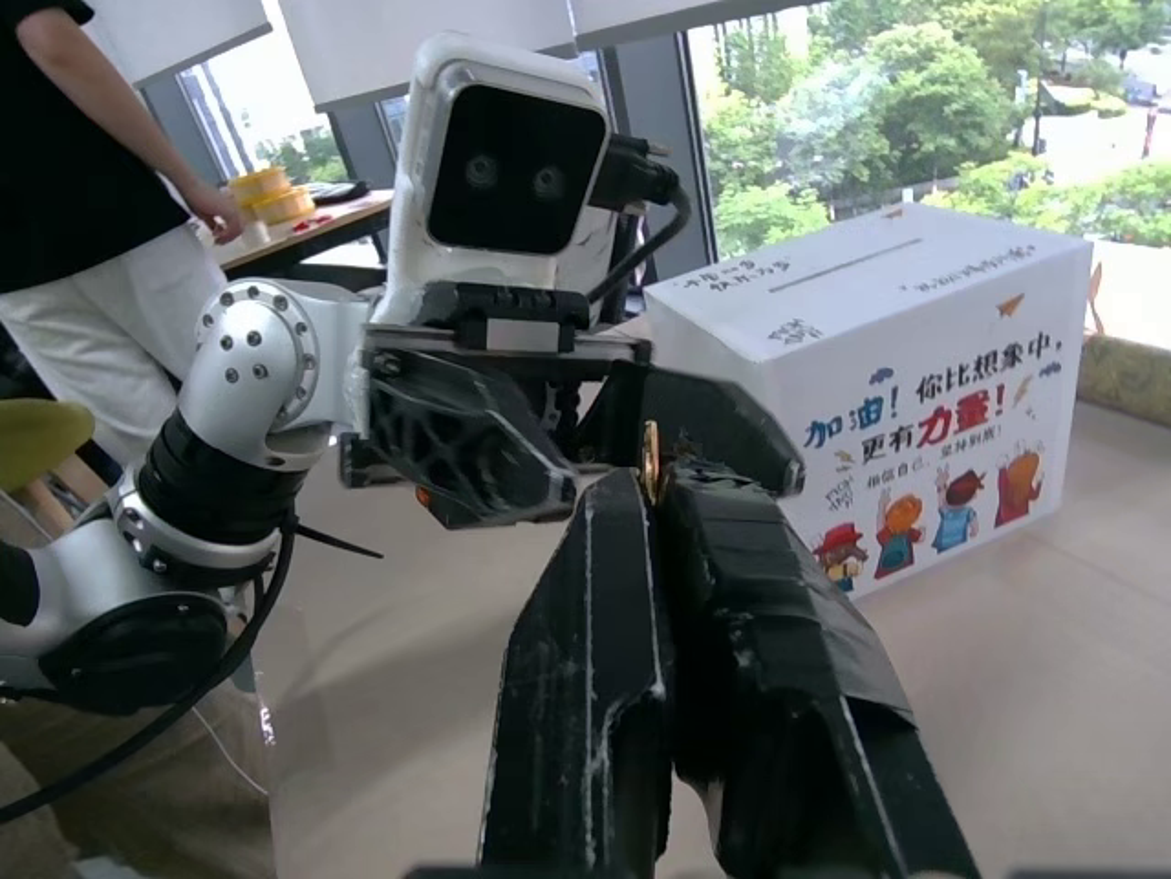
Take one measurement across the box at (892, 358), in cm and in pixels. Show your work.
Physical size ≈ 21.0 cm
Edges: (847, 222), (958, 554)
Apparent size = √((958 − 847)² + (554 − 222)²) = 350 px
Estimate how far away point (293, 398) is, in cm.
26.2
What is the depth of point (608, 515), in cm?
7.5
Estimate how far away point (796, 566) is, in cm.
6.8
